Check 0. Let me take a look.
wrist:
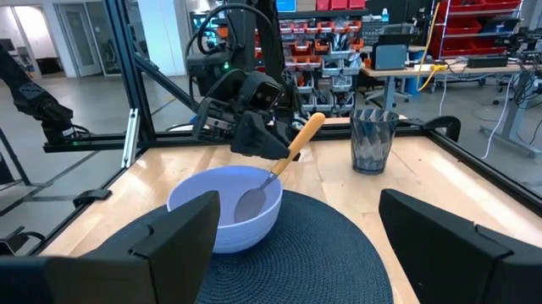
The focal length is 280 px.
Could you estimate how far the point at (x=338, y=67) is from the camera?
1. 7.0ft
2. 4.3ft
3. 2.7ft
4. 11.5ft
1.

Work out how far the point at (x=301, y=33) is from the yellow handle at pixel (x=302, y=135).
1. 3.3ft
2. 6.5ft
2.

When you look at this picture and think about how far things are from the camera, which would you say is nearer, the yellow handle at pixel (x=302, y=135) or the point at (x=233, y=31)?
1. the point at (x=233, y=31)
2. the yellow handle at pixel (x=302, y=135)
2.

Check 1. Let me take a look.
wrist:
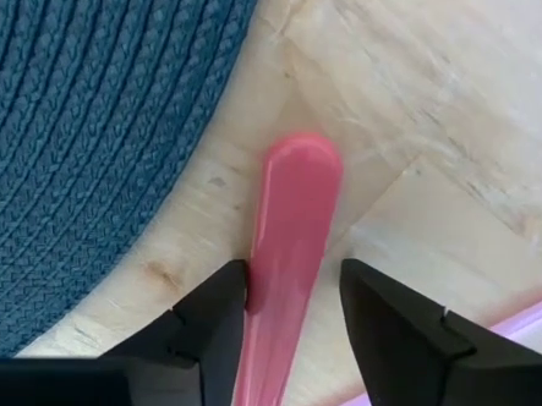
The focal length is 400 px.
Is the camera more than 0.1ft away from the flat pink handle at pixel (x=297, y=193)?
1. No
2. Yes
2.

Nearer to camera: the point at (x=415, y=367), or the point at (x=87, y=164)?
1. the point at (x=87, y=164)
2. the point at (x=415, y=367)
2.

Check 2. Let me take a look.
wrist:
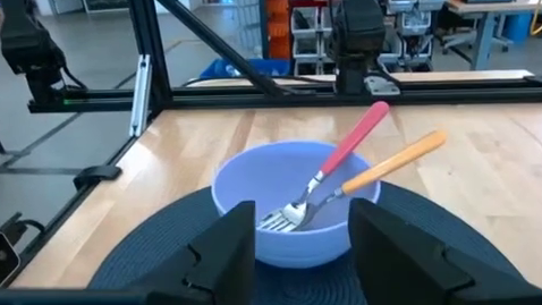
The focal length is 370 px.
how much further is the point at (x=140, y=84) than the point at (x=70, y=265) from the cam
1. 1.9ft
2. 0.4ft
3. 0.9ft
3.

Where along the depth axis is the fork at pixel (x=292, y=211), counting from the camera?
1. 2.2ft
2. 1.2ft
2.

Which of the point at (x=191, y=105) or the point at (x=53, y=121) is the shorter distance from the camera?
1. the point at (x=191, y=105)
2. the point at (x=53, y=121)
1.

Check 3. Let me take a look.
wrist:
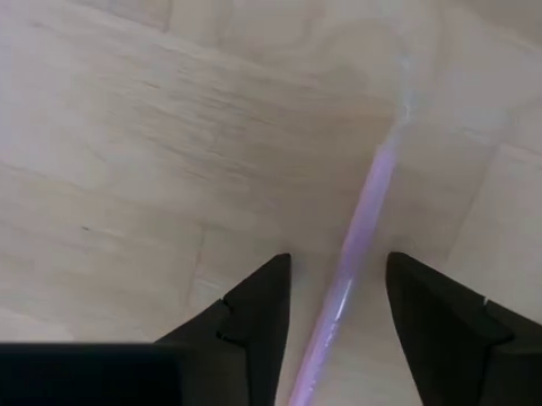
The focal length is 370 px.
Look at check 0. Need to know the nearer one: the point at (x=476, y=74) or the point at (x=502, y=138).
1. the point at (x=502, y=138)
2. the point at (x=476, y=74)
2.

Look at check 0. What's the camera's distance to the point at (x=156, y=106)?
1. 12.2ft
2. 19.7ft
1.

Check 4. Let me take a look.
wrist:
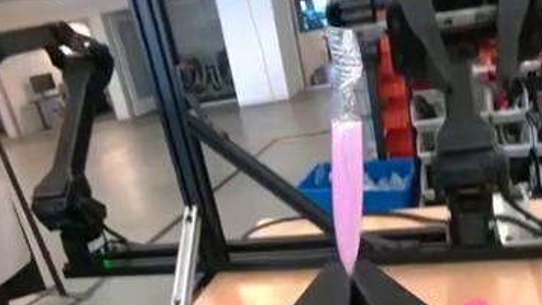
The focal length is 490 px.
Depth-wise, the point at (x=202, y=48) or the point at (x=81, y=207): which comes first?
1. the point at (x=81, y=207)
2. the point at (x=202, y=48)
1.

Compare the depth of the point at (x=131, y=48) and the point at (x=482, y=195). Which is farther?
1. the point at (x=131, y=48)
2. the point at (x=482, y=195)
1.

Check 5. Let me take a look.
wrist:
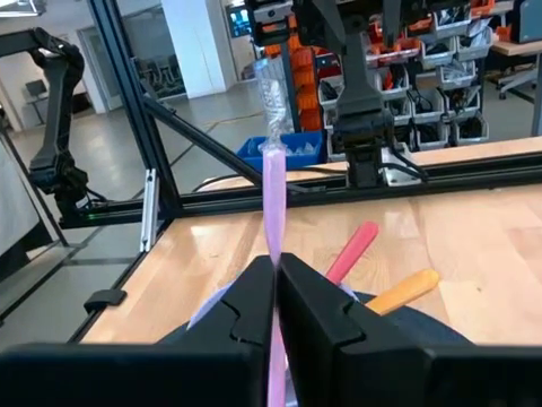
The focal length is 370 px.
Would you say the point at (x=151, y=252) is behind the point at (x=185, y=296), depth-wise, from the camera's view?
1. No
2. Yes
2.

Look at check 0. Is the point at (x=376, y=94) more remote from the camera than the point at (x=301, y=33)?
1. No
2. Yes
2.

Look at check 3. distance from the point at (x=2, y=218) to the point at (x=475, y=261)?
0.5ft.

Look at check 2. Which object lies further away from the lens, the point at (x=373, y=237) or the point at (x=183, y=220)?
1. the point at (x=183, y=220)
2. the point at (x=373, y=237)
1.

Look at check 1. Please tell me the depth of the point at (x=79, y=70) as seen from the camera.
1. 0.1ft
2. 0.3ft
2.

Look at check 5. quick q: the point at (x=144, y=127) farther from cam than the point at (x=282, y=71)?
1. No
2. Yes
1.

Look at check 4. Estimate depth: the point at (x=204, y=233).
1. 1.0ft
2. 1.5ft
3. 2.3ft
3.

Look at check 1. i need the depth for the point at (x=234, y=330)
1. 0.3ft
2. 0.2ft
1.

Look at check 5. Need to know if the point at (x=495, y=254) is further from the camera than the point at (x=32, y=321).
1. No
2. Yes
1.

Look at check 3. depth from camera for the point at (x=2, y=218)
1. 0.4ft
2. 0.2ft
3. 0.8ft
1.

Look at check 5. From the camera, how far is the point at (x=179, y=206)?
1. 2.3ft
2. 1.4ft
1.

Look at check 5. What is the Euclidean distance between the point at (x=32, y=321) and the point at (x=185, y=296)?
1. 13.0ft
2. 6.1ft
2.

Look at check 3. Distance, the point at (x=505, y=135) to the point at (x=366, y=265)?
0.2ft.

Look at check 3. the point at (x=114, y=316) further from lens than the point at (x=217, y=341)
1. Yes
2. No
1.

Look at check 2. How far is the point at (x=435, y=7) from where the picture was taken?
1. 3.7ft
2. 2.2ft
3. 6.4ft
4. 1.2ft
3.

